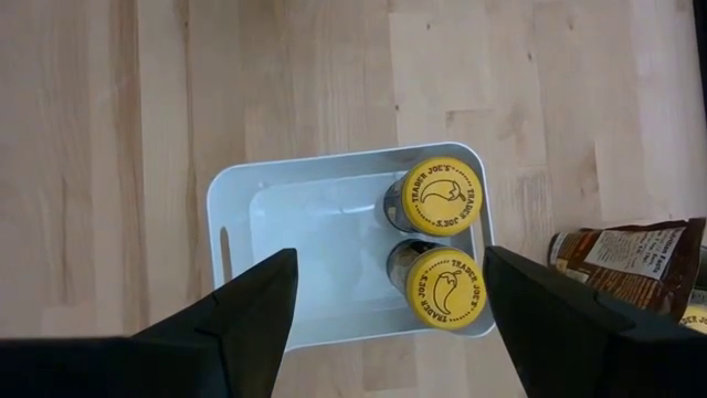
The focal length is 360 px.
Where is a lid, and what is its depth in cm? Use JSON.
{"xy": [443, 186], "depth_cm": 21.7}
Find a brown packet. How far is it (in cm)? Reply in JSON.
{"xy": [634, 261], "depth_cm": 24.8}
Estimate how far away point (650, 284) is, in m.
0.230
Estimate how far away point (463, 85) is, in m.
0.337
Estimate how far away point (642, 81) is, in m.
0.342
